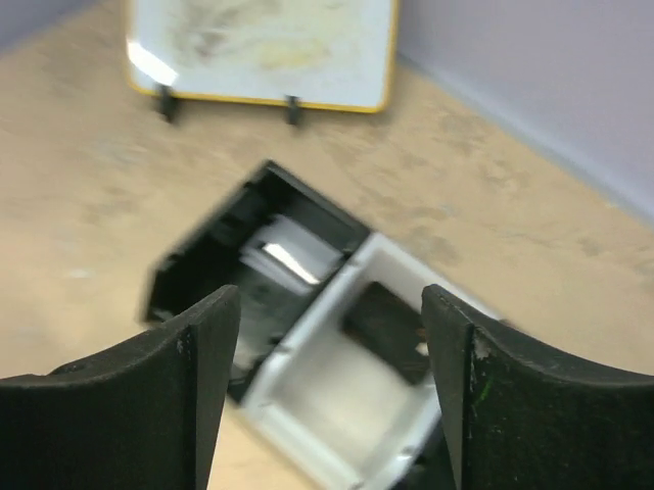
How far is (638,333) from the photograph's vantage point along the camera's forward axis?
39.5cm

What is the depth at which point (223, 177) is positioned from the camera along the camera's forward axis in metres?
0.446

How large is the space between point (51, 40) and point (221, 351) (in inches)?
23.70

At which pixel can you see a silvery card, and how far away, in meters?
(291, 260), 0.399 meters

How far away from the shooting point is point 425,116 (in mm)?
494

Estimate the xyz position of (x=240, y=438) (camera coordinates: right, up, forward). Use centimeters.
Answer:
(-8.0, -16.2, 34.3)

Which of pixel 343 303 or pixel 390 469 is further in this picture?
pixel 343 303

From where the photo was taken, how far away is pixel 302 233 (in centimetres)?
41.0

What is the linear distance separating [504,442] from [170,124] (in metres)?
0.491

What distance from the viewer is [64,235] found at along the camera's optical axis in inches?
16.14

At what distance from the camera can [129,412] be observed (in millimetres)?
70

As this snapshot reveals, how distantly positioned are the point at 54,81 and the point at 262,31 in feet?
0.891

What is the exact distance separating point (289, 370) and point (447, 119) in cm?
35.2

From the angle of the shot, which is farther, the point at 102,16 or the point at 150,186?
the point at 102,16

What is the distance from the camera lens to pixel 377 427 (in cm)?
34.9

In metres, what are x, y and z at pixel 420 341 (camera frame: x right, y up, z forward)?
(0.080, -0.083, 0.368)

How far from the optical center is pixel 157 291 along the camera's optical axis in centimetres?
32.9

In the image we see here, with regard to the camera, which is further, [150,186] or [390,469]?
[150,186]

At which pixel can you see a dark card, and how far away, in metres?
[388,329], 0.371 metres
